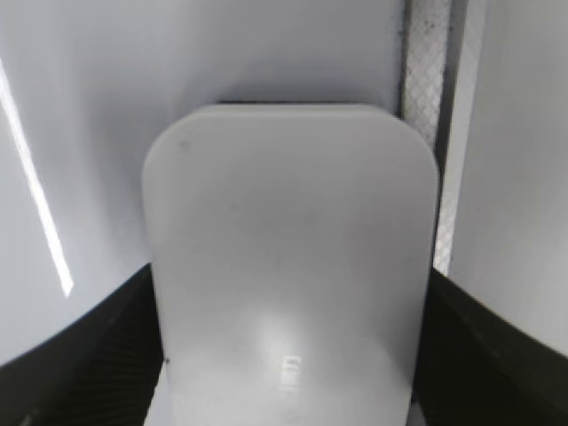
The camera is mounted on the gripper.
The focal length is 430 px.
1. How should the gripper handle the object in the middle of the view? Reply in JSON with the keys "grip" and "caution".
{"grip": "Close the fingers evenly on its left and right sides.", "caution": "Its surface looks smooth, so check that it isn't slipping before lifting."}
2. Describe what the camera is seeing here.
A smooth grey object with rounded corners fills much of the middle of this blurry close-up, and it's unclear exactly what it is. Dark gripper fingers reach in at the lower left and lower right. Behind it is a pale grey surface, with a bright streak on the left and a textured strip running down the right.
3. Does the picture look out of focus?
Yes, the picture is quite blurry.
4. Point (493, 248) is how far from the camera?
approximately 149 mm
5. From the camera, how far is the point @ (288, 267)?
approximately 93 mm
